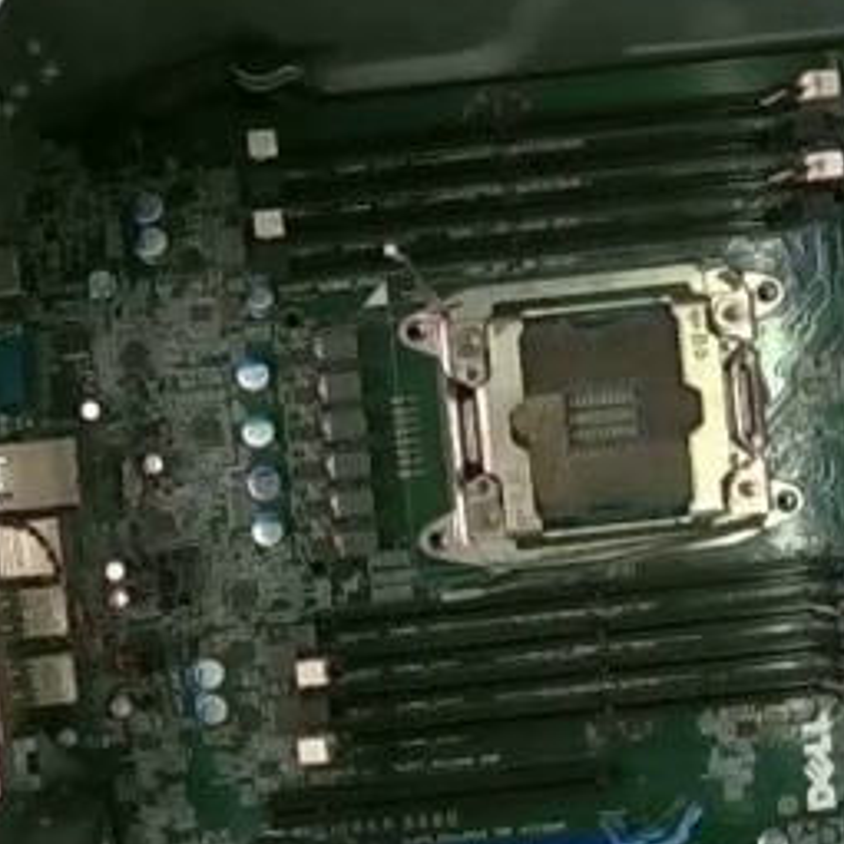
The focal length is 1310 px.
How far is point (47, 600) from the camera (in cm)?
33.9
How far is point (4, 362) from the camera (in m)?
0.345
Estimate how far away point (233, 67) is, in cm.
32.0
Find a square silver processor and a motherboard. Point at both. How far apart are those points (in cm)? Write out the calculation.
Square silver processor: at (600, 392), depth ≈ 34.7 cm
Motherboard: at (577, 498), depth ≈ 34.8 cm
Difference across the image ≈ 2.9 cm
Depth difference = 34.8 − 34.7 = 0.1 cm
Straight-line distance = √(difference across the image² + depth difference²) = √(2.9² + 0.1²) = 2.9 cm
